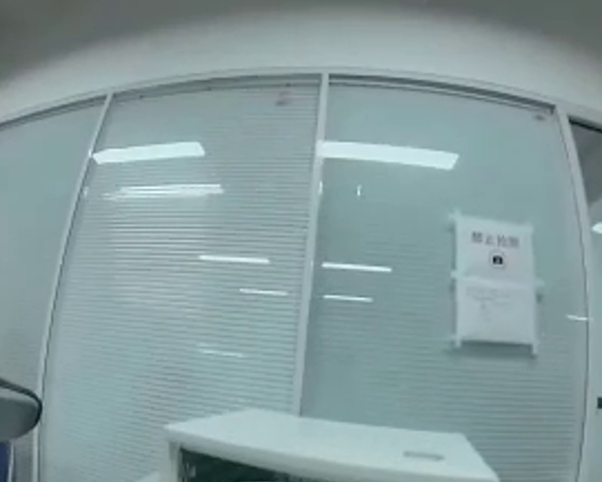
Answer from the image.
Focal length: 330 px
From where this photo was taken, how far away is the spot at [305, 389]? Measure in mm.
1009 mm

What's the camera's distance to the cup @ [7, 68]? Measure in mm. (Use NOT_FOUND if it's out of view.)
NOT_FOUND

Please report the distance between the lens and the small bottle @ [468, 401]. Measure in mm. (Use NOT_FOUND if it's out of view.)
NOT_FOUND

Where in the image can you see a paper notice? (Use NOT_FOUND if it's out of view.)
[494, 280]

